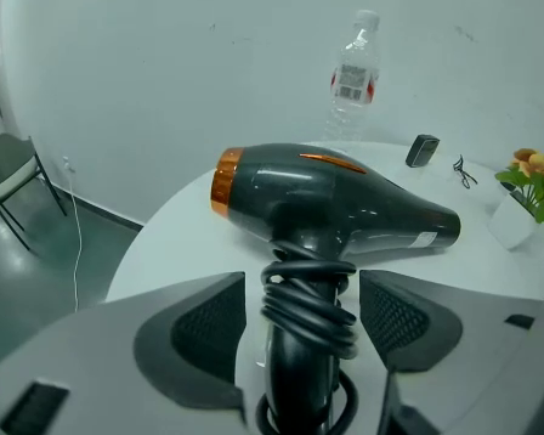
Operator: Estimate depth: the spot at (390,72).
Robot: 26.4 centimeters
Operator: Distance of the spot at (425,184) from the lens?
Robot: 25.2 centimeters
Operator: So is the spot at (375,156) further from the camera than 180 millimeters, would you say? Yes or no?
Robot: yes
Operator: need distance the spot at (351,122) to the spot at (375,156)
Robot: 13.9 centimeters
